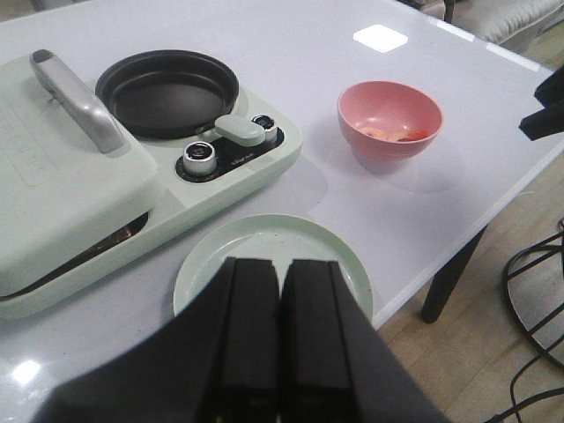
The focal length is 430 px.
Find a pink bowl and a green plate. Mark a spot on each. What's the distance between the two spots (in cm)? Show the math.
Pink bowl: at (394, 107), depth ≈ 60.2 cm
Green plate: at (280, 238), depth ≈ 46.5 cm
Offset in the image plane ≈ 22.9 cm
Depth offset = 60.2 - 46.5 = 13.7 cm
Distance = √(offset in the image plane² + depth offset²) = √(22.9² + 13.7²) = 26.7 cm
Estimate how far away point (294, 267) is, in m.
0.108
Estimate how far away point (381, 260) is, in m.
0.463
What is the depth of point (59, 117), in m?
0.408
